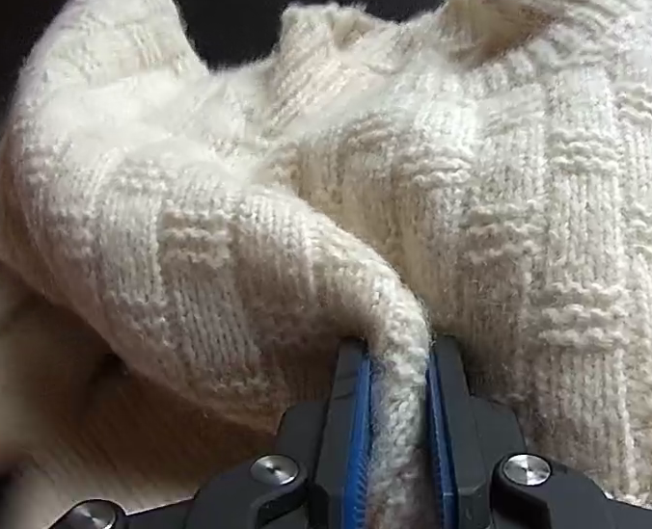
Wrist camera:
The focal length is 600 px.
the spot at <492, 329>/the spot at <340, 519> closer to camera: the spot at <340, 519>
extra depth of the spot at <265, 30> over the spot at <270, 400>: 7 inches
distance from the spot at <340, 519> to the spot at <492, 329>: 2 inches
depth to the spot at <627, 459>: 4 inches
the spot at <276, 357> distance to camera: 5 inches
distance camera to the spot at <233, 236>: 5 inches
